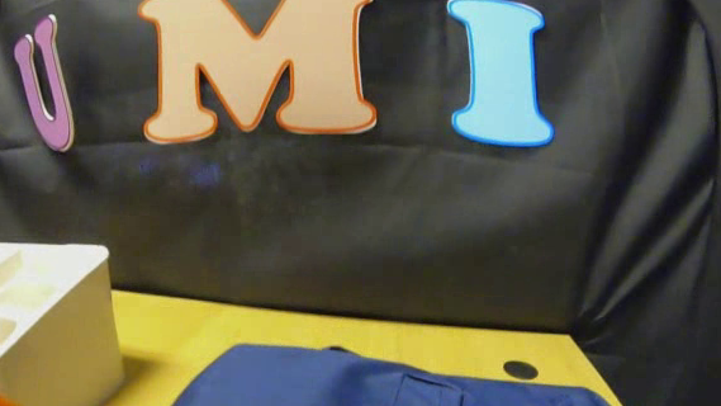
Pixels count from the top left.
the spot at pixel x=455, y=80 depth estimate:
63.1 cm
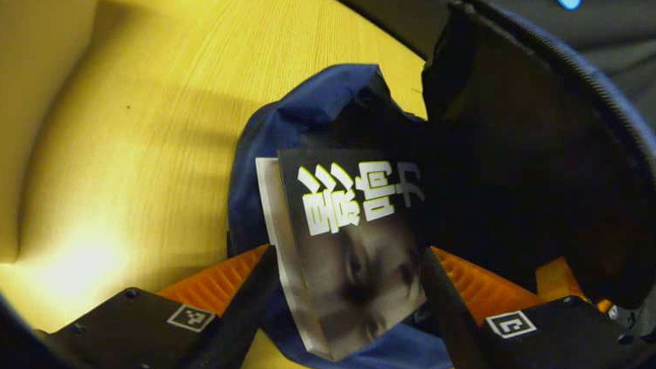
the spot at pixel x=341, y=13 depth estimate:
36.6 cm
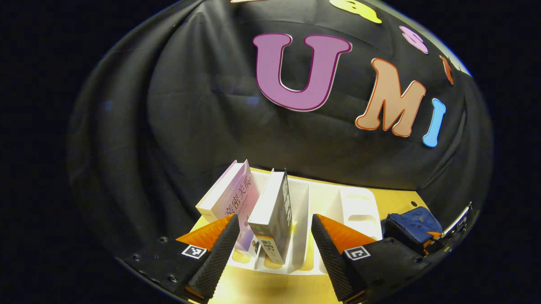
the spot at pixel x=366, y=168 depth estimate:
53.9 cm
